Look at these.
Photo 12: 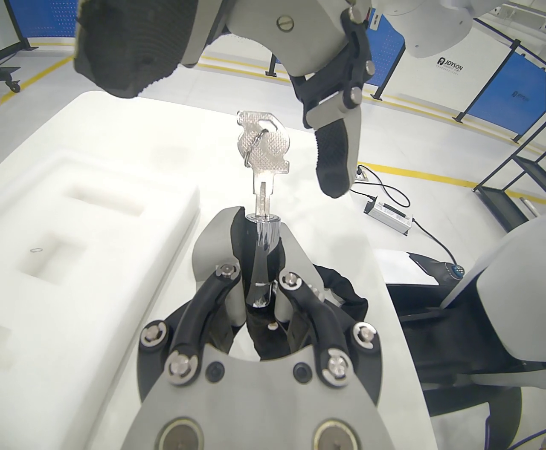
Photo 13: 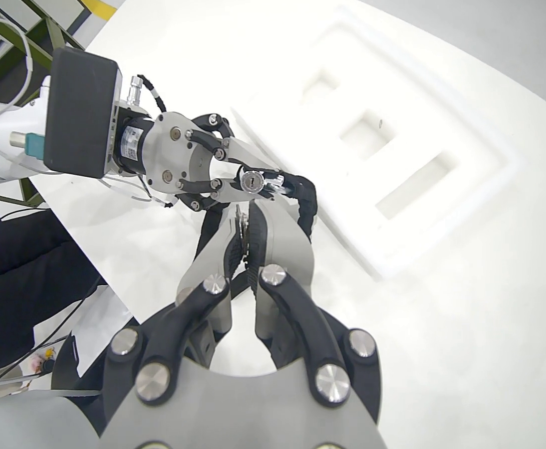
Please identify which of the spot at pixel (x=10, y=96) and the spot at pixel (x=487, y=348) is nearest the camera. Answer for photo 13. The spot at pixel (x=487, y=348)
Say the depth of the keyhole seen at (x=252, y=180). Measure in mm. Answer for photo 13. Approximately 197mm
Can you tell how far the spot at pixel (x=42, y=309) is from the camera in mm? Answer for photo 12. Approximately 159mm
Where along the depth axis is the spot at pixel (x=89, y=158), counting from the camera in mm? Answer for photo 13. Approximately 143mm
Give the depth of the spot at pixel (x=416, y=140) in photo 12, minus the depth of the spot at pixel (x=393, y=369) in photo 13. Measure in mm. 1784mm
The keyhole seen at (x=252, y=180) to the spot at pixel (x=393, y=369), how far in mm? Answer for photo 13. Approximately 286mm
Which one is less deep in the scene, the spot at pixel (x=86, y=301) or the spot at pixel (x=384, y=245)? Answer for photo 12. The spot at pixel (x=86, y=301)
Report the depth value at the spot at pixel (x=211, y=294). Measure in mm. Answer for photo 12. Approximately 85mm
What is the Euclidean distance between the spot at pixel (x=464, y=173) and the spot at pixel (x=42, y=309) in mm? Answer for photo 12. Approximately 2811mm
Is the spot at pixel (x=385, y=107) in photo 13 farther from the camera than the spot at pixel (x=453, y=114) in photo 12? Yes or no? No
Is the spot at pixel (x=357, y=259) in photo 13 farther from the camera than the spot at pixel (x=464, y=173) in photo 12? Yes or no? No
